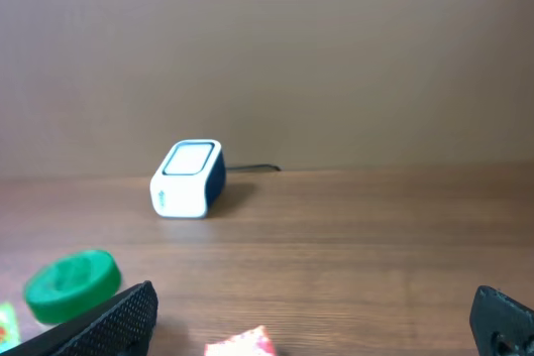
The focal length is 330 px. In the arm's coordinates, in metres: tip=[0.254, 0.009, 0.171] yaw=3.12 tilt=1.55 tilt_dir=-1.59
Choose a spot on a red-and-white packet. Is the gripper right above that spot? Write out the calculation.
Red-and-white packet: at (248, 348)
Where the gripper would land: below the image
Error right in the image ~ -0.064 m
Error up in the image ~ 0.103 m
Image right, in the arm's axes = (cos(yaw), sin(yaw)) = (cos(3.12), sin(3.12)) = (-1.000, 0.022)
Image up, in the arm's axes = (-sin(yaw), cos(yaw)) = (-0.022, -1.000)
Move = error right * image right + error up * image up = -0.064 * (-1.000, 0.022) + 0.103 * (-0.022, -1.000) = (0.062, -0.104) m
Target = tip + move = (0.254, 0.009) + (0.062, -0.104) = (0.316, -0.095) m
Distance to move = sqrt(0.062**2 + (-0.104)**2) = 0.121 m
Lined up (within 0.02 m)? 0.121 >= 0.02, so no
